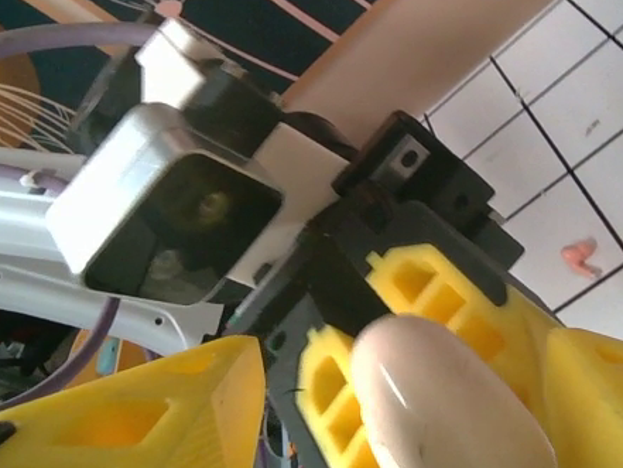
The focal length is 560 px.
### Is a small rightward camera yaw a good way to centre the lid?
yes

### Imagine wiping the image blank with a sideways stroke beginning at the right border. Does the lid vanish ahead of the centre point?
yes

